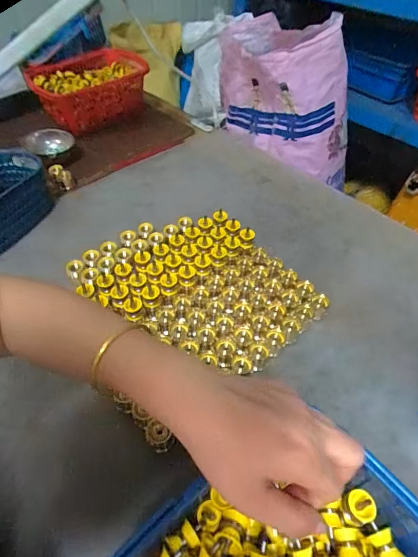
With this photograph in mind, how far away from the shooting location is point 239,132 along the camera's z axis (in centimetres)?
89.6

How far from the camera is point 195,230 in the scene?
1.905 ft

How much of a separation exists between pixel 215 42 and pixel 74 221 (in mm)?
784

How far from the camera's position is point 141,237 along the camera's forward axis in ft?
1.975

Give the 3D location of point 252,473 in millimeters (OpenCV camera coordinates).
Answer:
(26, 116, 207)

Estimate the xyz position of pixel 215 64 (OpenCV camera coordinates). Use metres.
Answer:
(0.021, -0.706, 1.147)

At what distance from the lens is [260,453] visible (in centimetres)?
20.8

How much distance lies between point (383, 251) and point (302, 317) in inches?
9.04

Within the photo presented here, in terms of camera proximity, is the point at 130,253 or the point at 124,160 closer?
the point at 130,253

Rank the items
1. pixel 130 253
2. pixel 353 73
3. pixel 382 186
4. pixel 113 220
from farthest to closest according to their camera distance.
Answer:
pixel 382 186 > pixel 353 73 > pixel 113 220 > pixel 130 253

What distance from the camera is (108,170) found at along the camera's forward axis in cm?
79.1

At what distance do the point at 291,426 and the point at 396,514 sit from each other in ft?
0.563

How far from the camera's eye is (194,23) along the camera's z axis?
3.806 feet

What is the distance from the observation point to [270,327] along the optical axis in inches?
19.28

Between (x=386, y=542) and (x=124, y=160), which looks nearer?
(x=386, y=542)

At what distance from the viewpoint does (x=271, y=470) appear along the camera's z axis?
20.5cm

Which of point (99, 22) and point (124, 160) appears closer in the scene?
point (124, 160)

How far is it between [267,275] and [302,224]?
0.603 feet

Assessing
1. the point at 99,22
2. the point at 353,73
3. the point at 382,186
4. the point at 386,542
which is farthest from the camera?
the point at 382,186

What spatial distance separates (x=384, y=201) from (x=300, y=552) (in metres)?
1.513

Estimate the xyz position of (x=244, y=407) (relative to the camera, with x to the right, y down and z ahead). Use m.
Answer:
(0.023, 0.083, 0.224)

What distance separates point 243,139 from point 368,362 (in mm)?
621

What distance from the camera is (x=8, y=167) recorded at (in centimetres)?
67.1
